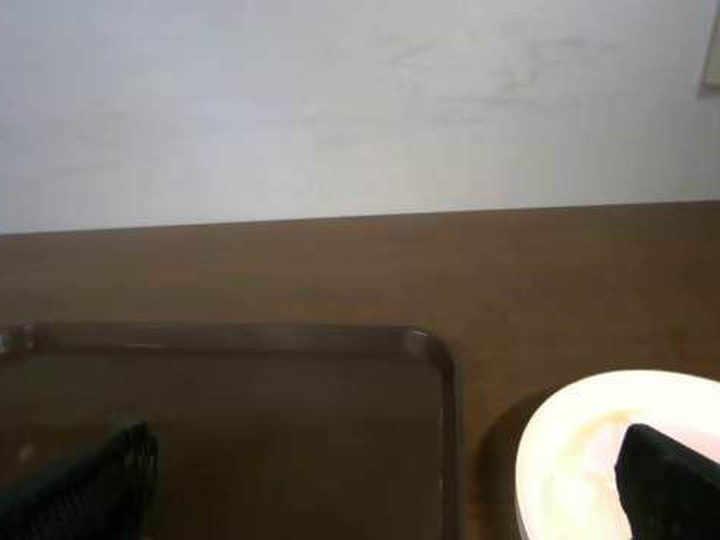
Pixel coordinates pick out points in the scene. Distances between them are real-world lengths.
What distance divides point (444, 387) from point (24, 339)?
1.250 feet

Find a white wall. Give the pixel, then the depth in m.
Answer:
[357, 104], 0.567 m

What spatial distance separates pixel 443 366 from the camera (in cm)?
37.6

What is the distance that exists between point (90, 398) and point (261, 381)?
131 mm

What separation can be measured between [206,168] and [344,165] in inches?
6.82

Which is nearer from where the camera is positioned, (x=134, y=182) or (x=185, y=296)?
(x=185, y=296)

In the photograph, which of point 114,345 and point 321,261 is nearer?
point 114,345

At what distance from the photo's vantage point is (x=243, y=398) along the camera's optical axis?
1.209ft

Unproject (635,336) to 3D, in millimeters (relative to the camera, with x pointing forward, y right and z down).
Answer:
(390, 228, 55)

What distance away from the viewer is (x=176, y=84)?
57.2 centimetres

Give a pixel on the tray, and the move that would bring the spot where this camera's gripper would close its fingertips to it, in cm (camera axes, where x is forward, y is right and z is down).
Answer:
(209, 405), offset (26.9, -11.5, 6.5)

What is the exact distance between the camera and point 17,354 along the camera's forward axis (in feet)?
1.455

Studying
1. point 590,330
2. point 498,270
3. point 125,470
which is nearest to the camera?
point 125,470

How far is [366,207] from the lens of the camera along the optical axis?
0.629 m

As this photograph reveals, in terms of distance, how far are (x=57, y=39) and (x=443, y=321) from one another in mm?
528

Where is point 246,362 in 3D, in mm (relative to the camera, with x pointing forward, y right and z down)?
(405, -92, 76)

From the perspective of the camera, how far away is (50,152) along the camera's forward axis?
622mm

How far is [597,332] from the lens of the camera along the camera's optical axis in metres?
0.400

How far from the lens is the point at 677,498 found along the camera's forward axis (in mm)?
74
